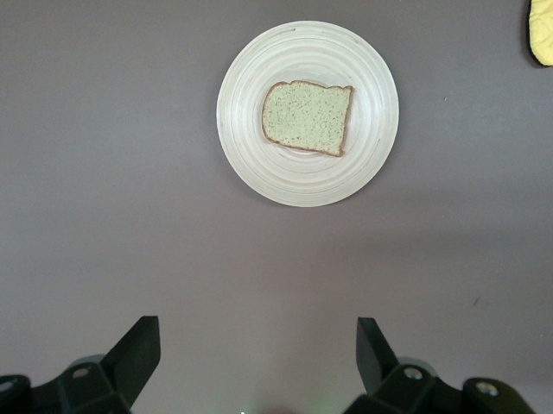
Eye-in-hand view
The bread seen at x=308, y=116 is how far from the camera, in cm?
56.7cm
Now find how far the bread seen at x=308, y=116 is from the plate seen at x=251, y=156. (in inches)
4.8in
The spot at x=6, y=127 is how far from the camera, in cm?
63.0cm
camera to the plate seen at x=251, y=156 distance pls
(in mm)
590mm
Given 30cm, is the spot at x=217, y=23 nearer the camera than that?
no
